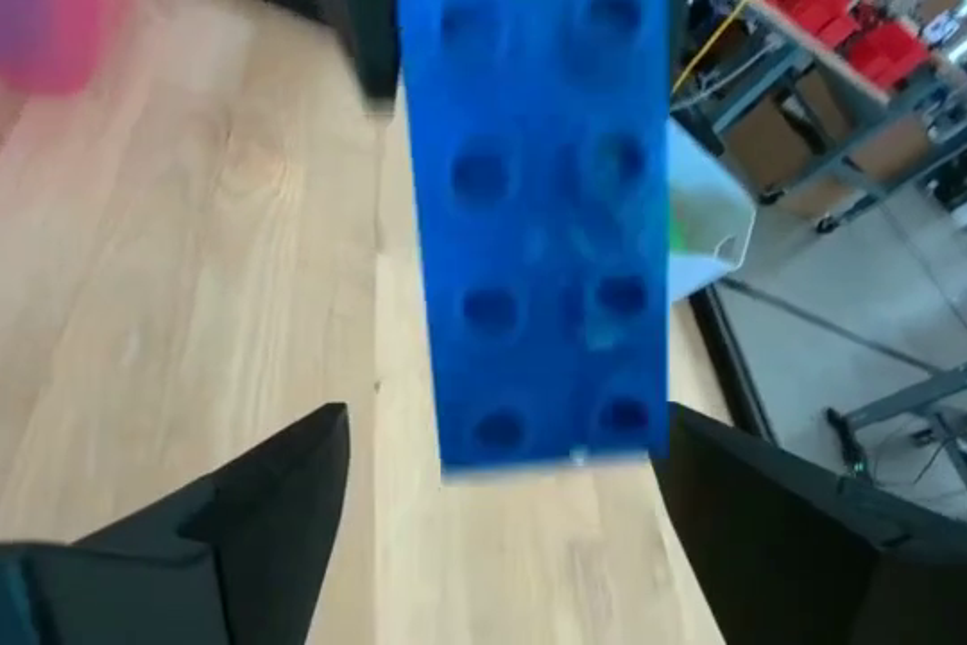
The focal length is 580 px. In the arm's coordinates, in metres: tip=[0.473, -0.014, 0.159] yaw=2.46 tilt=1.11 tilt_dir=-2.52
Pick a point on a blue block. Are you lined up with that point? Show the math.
Blue block: pixel (534, 74)
Spot straight below the gripper: (276, 606)
Offset right in the picture: about -0.028 m (as if seen from straight overhead; perspective puts the point's pixel right of the landing spot)
Offset up in the picture: about 0.012 m
Picture right, in the arm's axes = (cos(yaw), sin(yaw)) = (cos(2.46), sin(2.46)) = (-0.777, 0.630)
Picture up, in the arm's axes = (-sin(yaw), cos(yaw)) = (-0.630, -0.777)
Move = offset right * picture right + offset up * picture up = -0.028 * (-0.777, 0.630) + 0.012 * (-0.630, -0.777) = (0.014, -0.027) m
Goal = tip + move = (0.473, -0.014) + (0.014, -0.027) = (0.487, -0.041) m
Distance to move = sqrt(0.014^2 + (-0.027)^2) = 0.030 m
Lined up (within 0.02 m)? 0.030 >= 0.02, so no
